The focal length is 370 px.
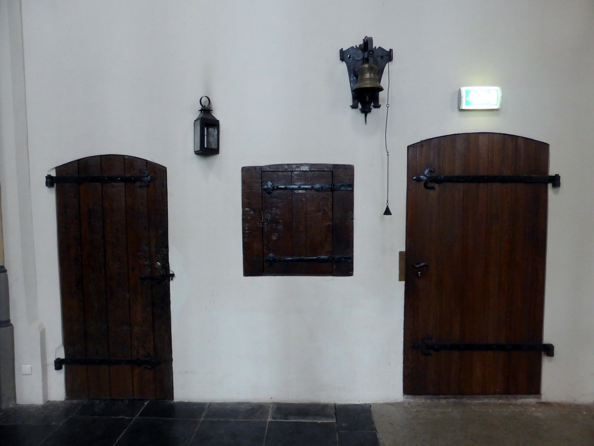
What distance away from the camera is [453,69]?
8.12ft

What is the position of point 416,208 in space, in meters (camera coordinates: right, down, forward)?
(0.83, -0.10, 2.53)

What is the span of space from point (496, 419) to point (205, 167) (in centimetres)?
257

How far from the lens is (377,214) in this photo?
8.32 feet

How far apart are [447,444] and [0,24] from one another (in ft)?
13.1

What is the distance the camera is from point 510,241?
253 centimetres

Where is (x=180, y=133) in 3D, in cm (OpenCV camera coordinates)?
(-81, -62, 255)

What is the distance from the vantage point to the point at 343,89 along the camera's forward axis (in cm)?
250

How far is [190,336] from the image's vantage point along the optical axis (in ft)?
8.62

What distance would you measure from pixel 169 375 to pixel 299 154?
1.83m

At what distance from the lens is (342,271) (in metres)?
2.57

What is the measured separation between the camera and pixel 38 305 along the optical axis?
2654mm

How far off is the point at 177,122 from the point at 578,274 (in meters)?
2.97

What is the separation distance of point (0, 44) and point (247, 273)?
2.32m

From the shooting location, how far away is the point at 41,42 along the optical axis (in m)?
2.55

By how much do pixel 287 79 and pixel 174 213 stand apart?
3.99ft

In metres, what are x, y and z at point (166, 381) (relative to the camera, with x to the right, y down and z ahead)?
(-0.94, 1.15, 2.65)

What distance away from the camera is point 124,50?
2535 mm
